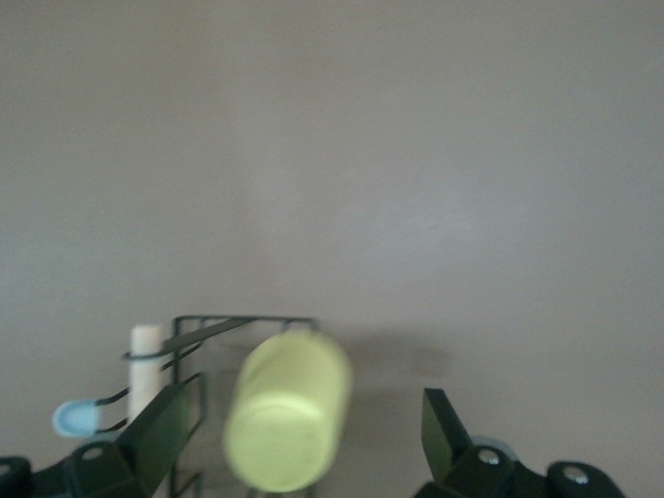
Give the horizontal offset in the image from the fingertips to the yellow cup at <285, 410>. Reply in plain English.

I'd say 0.5 inches to the left.

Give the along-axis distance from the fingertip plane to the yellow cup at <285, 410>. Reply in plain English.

It's 0.8 inches.

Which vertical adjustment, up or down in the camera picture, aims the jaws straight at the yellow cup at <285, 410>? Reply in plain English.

The gripper should go down.

